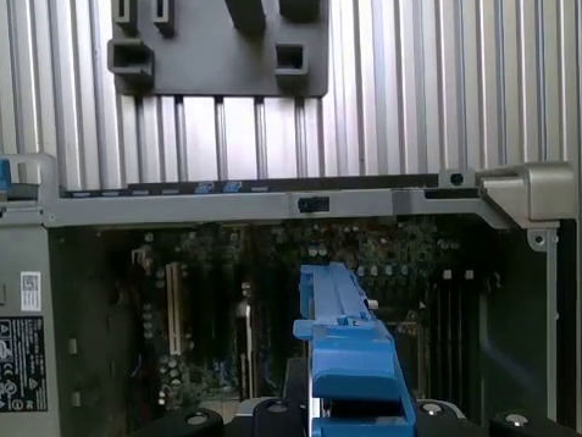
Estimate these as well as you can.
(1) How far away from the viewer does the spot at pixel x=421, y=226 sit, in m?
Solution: 0.46 m.
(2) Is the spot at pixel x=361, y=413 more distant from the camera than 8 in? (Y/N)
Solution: N.
